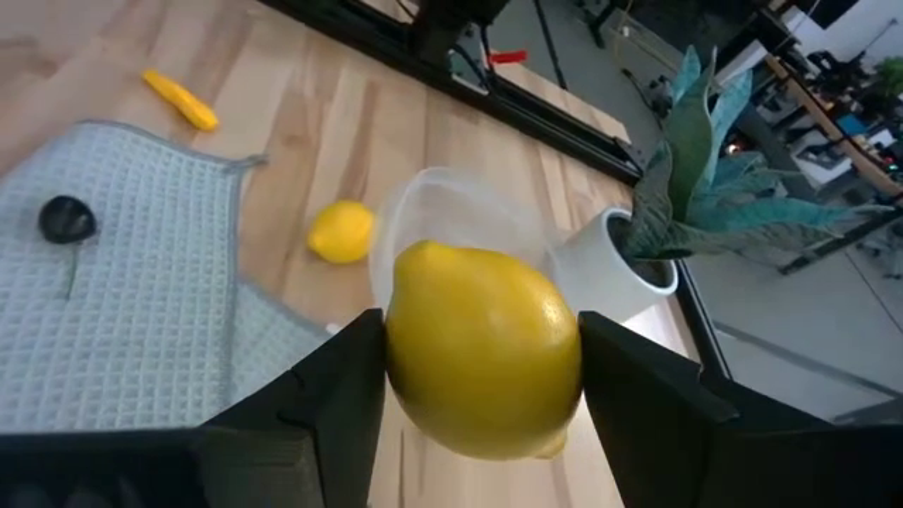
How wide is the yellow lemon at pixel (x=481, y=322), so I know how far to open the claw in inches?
roughly 1.6 inches
